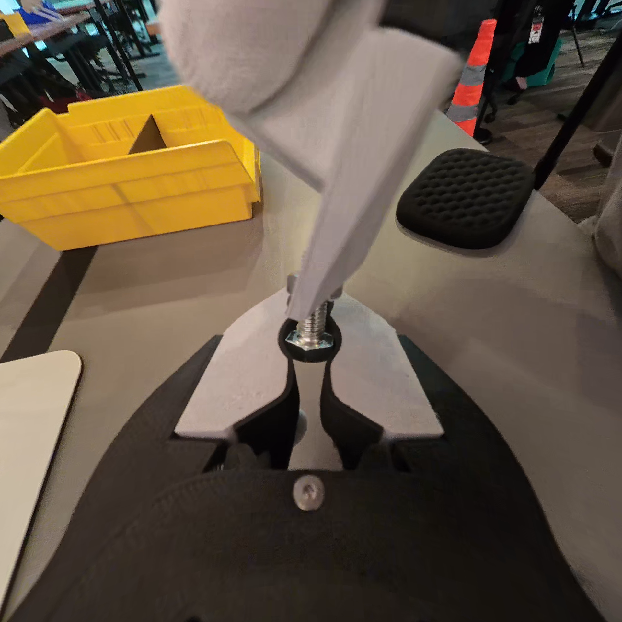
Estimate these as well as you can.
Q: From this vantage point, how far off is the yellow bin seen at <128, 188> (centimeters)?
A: ~28.7 centimeters
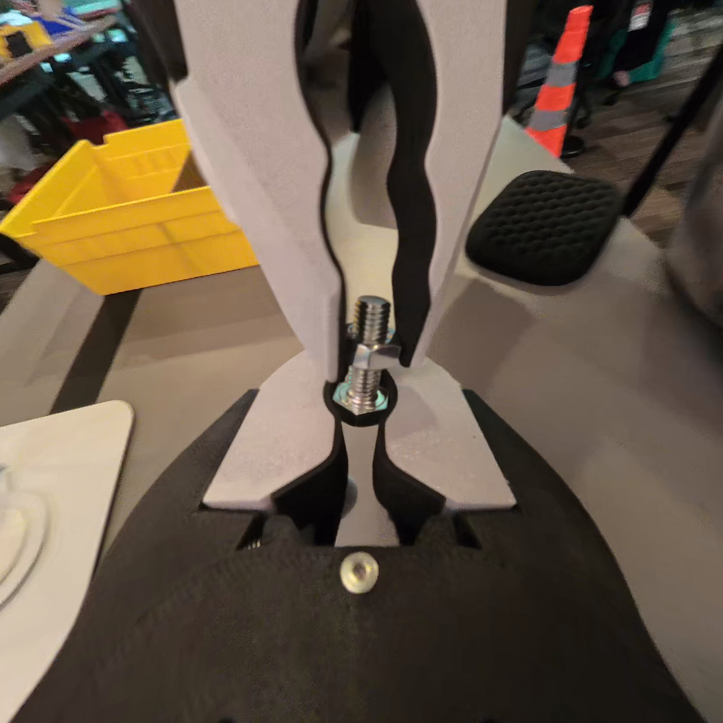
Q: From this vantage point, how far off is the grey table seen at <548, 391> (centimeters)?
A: ~23.8 centimeters
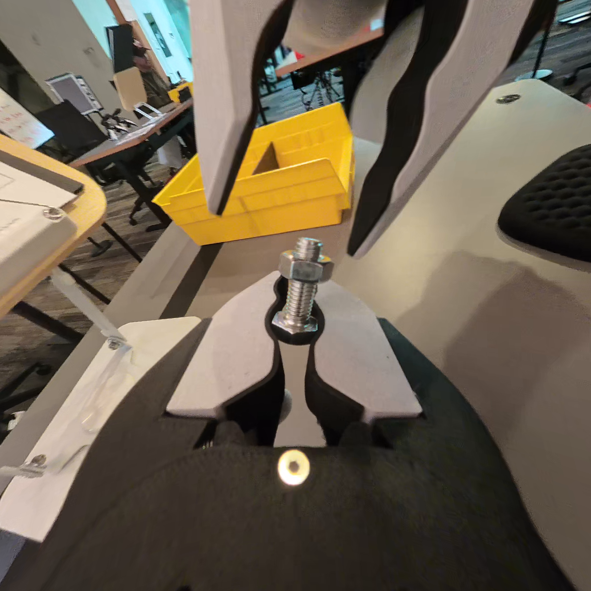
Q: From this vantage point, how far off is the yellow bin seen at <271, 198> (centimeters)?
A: ~34.7 centimeters
